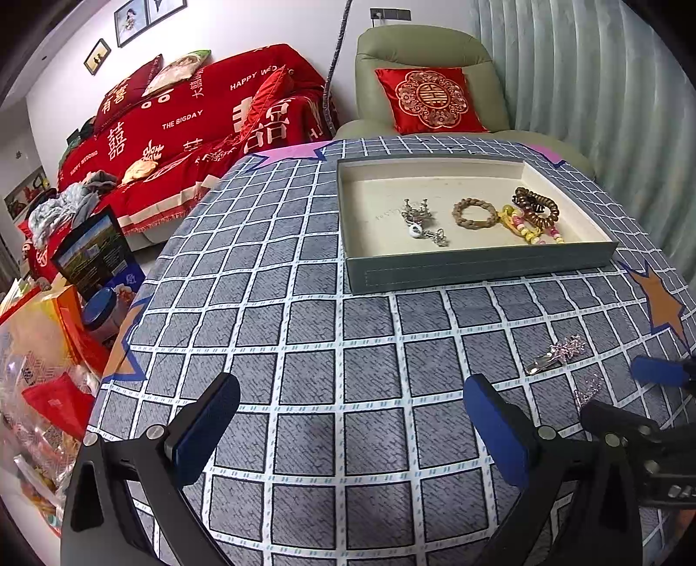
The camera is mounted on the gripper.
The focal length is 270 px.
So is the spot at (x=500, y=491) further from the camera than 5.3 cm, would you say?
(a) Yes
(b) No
a
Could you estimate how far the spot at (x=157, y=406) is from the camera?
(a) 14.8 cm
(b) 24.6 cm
a
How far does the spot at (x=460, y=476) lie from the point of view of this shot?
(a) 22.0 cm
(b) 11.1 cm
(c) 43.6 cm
b
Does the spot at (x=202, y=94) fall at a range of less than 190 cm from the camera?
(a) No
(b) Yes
b
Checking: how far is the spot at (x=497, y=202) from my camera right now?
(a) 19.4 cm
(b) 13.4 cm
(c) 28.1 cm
c
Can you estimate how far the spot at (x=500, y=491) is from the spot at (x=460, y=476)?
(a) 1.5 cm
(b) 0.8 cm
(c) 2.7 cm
c
